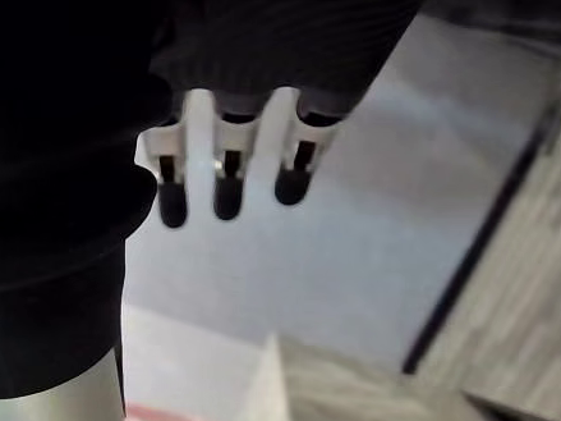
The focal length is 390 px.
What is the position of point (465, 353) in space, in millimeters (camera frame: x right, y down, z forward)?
(541, 426, 1187)

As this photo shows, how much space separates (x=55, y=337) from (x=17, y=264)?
0.72 inches

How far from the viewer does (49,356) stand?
0.06 metres

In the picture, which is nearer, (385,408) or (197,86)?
(197,86)

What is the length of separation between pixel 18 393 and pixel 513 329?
123.2 centimetres

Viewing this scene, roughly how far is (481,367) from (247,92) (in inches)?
49.70

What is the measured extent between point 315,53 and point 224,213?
101mm

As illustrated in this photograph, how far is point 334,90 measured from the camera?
3.45 inches

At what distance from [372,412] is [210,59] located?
250mm

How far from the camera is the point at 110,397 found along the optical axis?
7.7 cm

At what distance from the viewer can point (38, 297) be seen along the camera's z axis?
0.184 ft

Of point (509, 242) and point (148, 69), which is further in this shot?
point (509, 242)

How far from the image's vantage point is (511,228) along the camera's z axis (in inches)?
47.64

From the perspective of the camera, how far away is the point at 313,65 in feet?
0.26

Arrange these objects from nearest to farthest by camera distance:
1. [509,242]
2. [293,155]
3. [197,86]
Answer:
[197,86] < [293,155] < [509,242]

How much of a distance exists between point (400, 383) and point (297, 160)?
251 millimetres

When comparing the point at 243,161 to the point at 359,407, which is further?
the point at 359,407

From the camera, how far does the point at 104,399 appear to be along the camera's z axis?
0.245 ft

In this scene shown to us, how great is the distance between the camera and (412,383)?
0.32 meters

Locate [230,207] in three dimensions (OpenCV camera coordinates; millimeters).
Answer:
(-21, -1, 165)

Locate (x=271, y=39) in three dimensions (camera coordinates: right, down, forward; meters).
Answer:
(-0.002, -0.029, 0.070)

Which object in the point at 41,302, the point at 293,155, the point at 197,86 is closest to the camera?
the point at 41,302

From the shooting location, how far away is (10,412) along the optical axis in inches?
2.42
